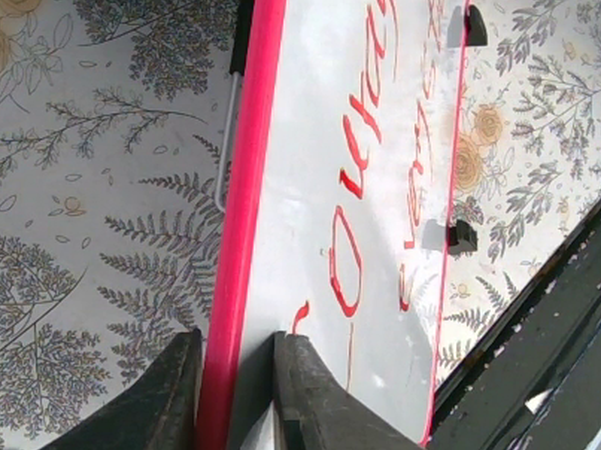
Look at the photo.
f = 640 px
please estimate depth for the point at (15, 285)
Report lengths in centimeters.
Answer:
31.1cm
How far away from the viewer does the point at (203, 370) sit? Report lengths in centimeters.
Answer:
12.1cm
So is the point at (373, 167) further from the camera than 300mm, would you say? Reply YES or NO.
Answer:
NO
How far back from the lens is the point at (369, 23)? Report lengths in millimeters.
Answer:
208mm
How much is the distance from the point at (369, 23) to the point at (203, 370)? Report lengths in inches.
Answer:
5.2in
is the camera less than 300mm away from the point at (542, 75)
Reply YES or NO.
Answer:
NO
